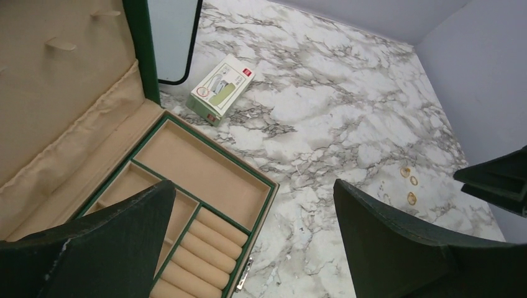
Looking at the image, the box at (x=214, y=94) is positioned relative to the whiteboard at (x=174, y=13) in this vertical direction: down.
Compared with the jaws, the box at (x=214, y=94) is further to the left in the image.
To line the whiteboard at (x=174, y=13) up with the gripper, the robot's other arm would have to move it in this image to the right.
